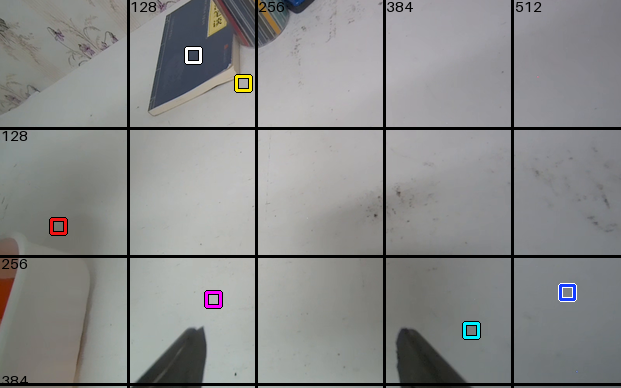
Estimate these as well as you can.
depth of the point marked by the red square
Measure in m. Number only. 0.308
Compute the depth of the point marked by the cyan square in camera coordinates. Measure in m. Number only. 0.148
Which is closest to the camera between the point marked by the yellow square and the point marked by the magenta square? point marked by the magenta square
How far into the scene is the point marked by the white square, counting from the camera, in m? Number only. 0.323
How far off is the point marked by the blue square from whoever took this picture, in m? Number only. 0.142
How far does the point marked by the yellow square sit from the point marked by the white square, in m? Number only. 0.097
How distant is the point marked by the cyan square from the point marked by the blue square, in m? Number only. 0.049
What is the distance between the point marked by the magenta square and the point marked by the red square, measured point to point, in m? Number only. 0.266
